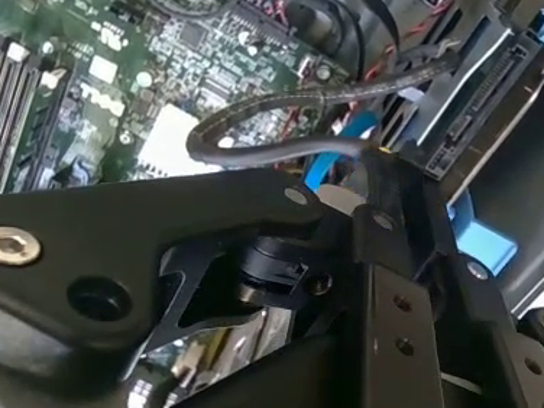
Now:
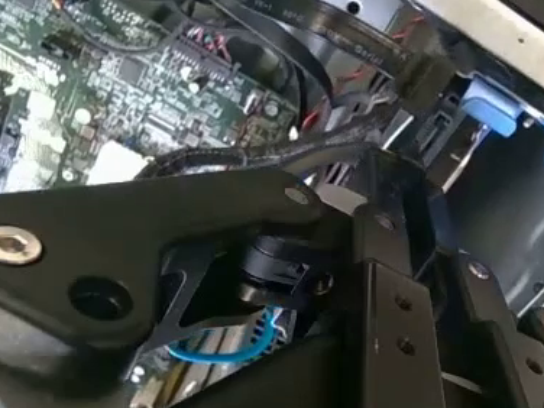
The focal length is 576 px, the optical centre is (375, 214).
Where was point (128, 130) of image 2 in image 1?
[184, 94]
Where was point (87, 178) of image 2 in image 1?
[143, 142]
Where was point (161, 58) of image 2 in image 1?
[220, 23]
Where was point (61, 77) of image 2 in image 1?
[124, 42]
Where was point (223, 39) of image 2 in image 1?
[282, 4]
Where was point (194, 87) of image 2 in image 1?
[252, 50]
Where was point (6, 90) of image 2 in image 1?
[73, 54]
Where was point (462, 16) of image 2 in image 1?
out of view
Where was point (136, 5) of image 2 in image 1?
out of view
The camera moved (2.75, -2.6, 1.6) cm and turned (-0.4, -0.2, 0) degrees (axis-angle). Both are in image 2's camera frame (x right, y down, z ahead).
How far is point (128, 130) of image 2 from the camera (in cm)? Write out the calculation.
Match in image 1: (184, 94)
Lens distortion: small
Corrected for the turn = (184, 94) rotated by (0.4, 0.2, 0) degrees = (186, 90)
Shift in x = 186 − 128 = 58 px
Pixels from centre = 186 − 375 = -189 px
Depth = (focal length × move right − pixels from centre × move ahead) / shift = (576 × 2.75 − (-189) × 1.6) / 58 = (1584 − (-302.4)) / 58 = 1886.4 / 58 = 32.5 cm
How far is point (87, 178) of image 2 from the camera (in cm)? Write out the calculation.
Match in image 1: (143, 142)
Lens distortion: small
Corrected for the turn = (143, 142) rotated by (0.4, 0.2, 0) degrees = (145, 138)
Shift in x = 145 − 87 = 58 px
Pixels from centre = 145 − 375 = -230 px
Depth = (focal length × move right − pixels from centre × move ahead) / shift = (576 × 2.75 − (-230) × 1.6) / 58 = (1584 − (-368)) / 58 = 1952 / 58 = 33.7 cm
